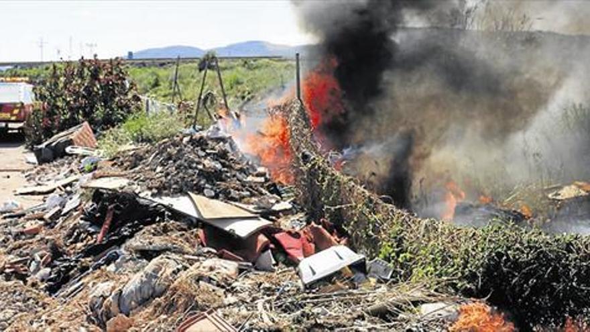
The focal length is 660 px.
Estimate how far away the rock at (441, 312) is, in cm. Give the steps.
Endpoints: (417, 309), (458, 311)
Actual size ~ 35.1 cm
Size in pixels = sqrt((458 - 417)**2 + (311 - 309)**2) = 41 px
Depth = focal length * actual size / size in pixels = 660 * 35.1 / 41 = 565.0 cm
